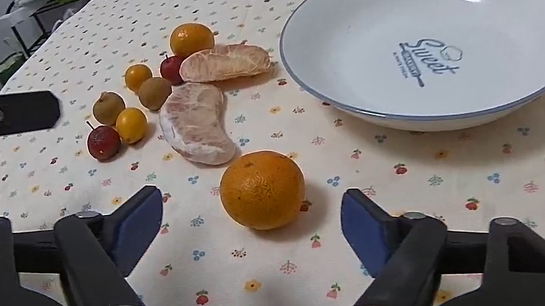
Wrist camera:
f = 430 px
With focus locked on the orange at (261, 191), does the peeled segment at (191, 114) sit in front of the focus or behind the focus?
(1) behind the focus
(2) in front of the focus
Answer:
(1)
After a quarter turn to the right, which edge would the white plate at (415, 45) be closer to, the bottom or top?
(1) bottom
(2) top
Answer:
(1)
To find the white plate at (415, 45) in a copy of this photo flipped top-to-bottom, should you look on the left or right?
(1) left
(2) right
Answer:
(2)
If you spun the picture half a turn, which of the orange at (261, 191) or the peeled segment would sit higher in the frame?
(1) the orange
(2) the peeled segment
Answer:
(1)
